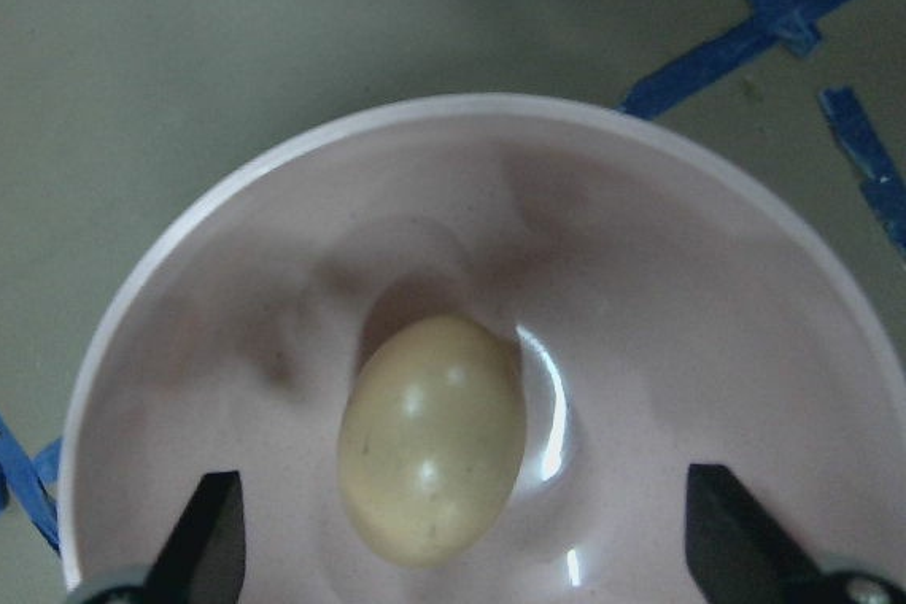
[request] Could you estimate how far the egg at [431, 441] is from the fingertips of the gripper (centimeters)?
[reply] about 1.3 cm
